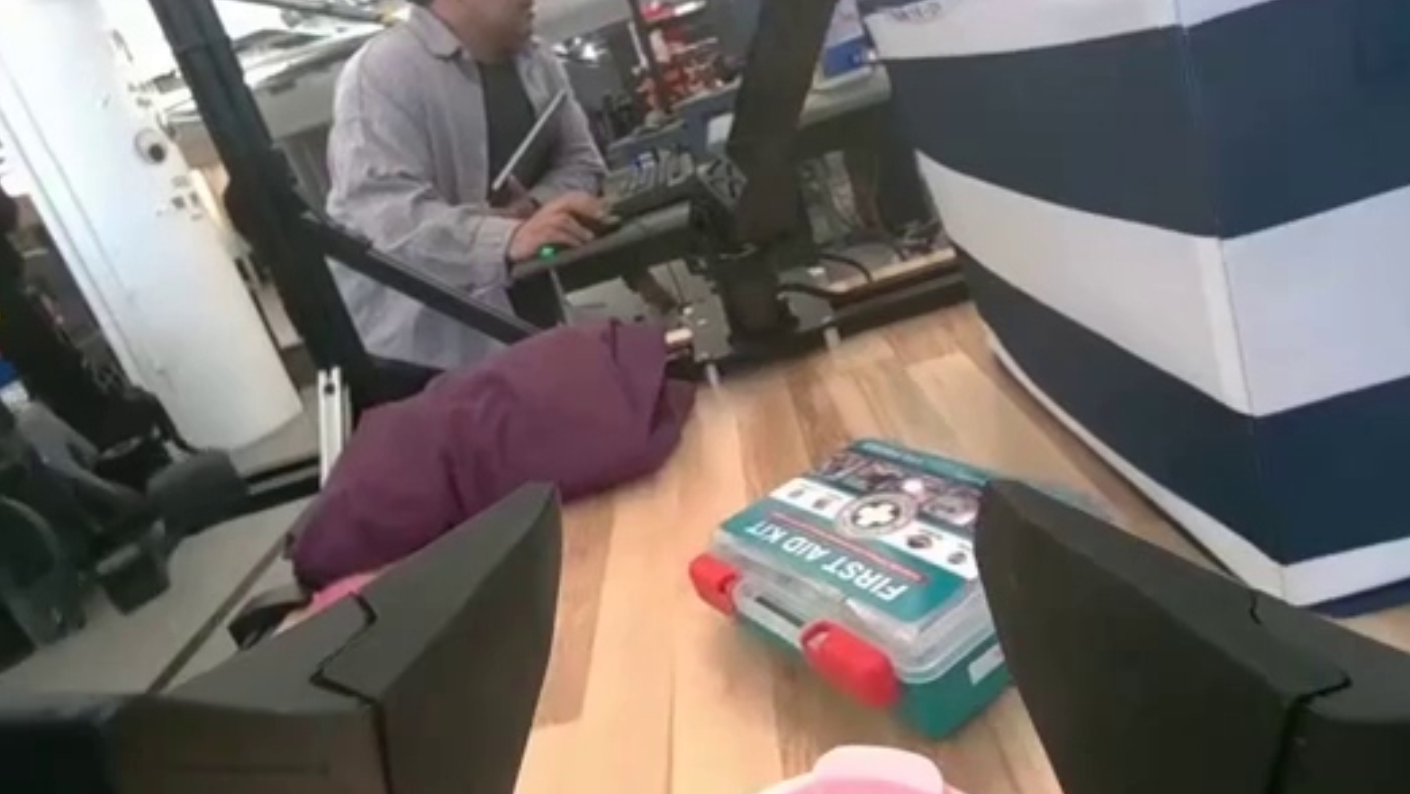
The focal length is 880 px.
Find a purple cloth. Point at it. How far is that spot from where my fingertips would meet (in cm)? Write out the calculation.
Where the fingertips would meet: at (771, 511), depth ≈ 10.9 cm
Purple cloth: at (565, 411), depth ≈ 63.6 cm
Ahead = object depth − fingertip depth = 63.6 − 10.9 = 52.7 cm
Right of the fingertips ≈ -9.8 cm
Down from the fingertips ≈ 1.7 cm
Total distance = √(ahead² + right² + down²) = √(52.7² + (-9.8)² + 1.7²) = 53.6 cm
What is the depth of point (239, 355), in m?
3.801
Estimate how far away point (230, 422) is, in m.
3.814
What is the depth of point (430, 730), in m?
0.066
